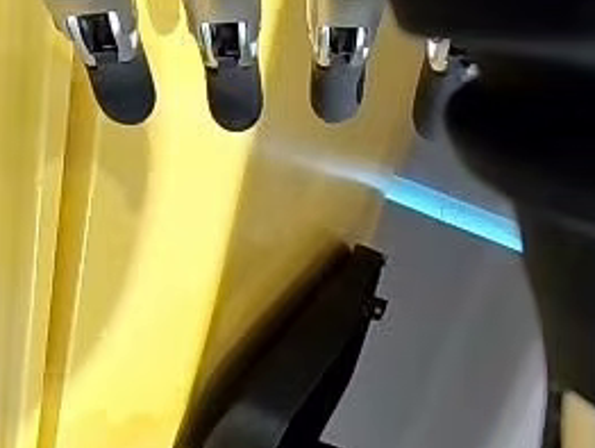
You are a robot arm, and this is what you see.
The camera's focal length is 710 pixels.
Input: is the point at <85, 337> more distant from the lens than the point at <116, 419>
(a) No
(b) Yes
Output: a
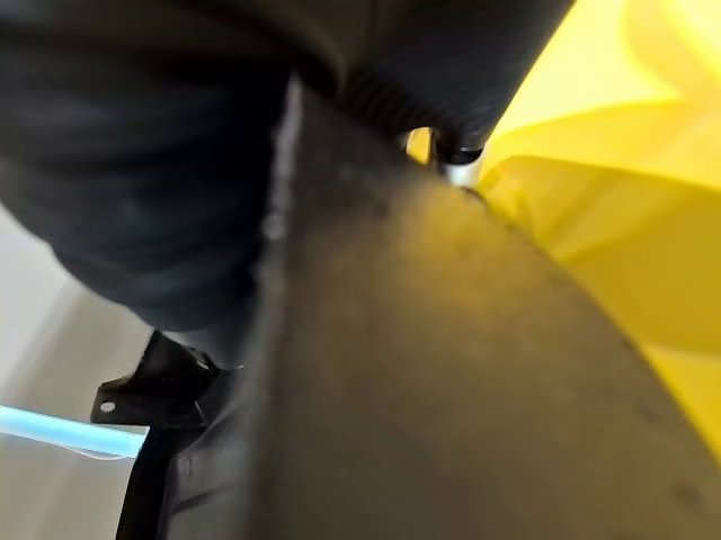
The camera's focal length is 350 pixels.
Input: is the point at <408, 266> more distant from the lens than the point at <648, 360>
(a) Yes
(b) No
Output: b
